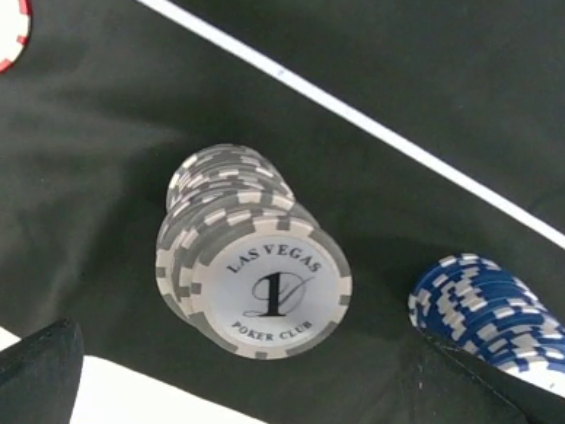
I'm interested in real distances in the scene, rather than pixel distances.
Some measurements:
* **point-to-point distance the spot at (335,378)–the spot at (153,158):** 4.6 inches
* **farther from lens, the spot at (335,378) or the spot at (25,112):** the spot at (335,378)
* **the spot at (88,163) depth estimate:** 7.5 inches
* **less depth (the spot at (153,158) vs the spot at (364,316)):** the spot at (153,158)
* **camera-to-spot at (367,226) distance:** 8.4 inches
